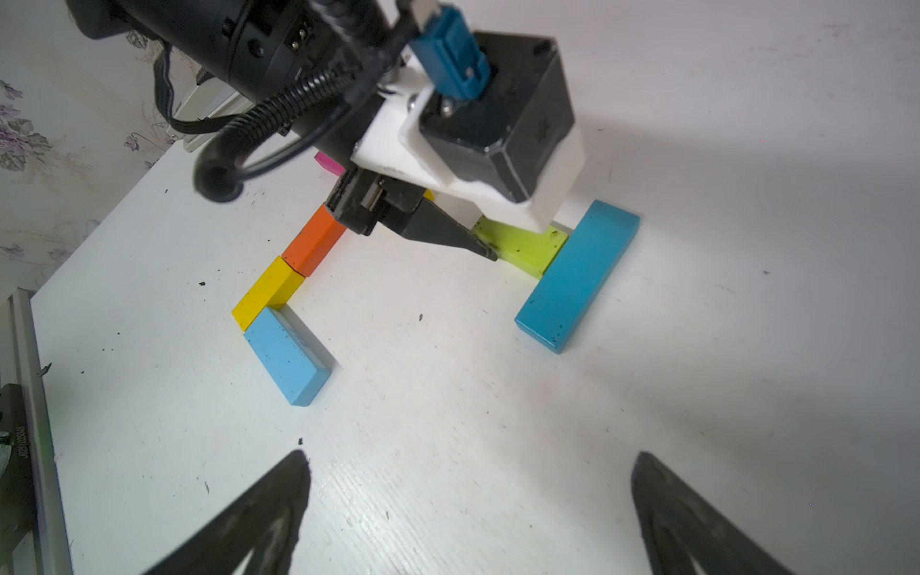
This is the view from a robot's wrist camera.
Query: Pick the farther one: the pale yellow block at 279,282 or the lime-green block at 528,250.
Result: pale yellow block
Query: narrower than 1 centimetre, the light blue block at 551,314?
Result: No.
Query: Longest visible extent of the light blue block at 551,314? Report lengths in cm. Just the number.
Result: 9.0
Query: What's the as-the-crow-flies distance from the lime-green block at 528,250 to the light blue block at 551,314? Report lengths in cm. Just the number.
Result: 4.3
